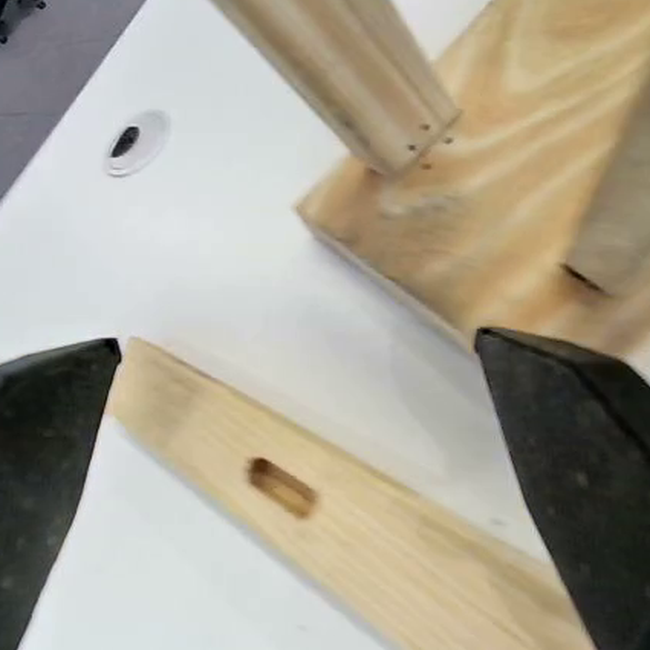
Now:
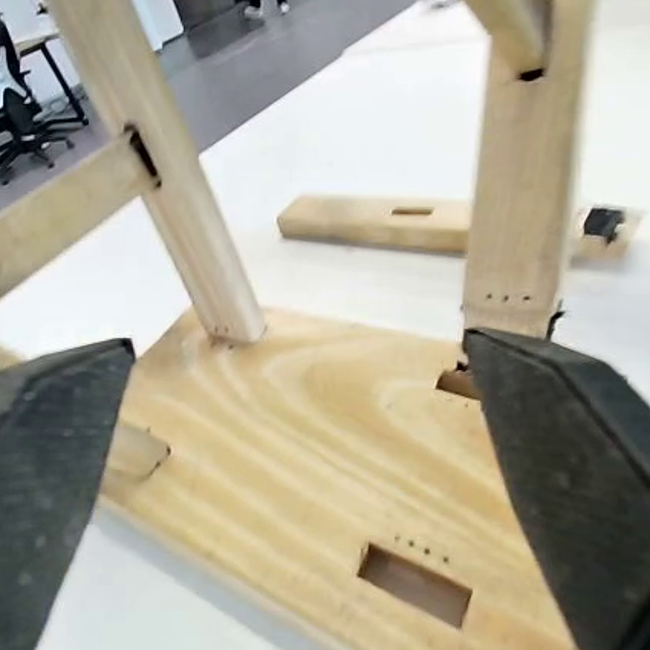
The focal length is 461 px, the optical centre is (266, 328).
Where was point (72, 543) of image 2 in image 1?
on the gripper
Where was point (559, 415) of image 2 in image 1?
on the gripper
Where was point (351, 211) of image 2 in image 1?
out of view
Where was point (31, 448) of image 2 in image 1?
on the gripper
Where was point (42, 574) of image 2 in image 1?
on the gripper
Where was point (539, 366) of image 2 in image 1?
on the gripper
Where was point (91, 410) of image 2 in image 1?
on the gripper
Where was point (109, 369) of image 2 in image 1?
on the gripper
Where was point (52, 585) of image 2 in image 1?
on the gripper
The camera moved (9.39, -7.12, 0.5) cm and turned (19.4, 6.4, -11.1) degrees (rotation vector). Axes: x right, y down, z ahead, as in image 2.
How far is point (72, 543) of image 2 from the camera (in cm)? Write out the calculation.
Match in image 1: it moves with the camera, so can't triangulate
Depth ≈ 7.0 cm
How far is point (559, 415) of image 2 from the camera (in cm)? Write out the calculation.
Match in image 1: it moves with the camera, so can't triangulate
Depth ≈ 6.6 cm
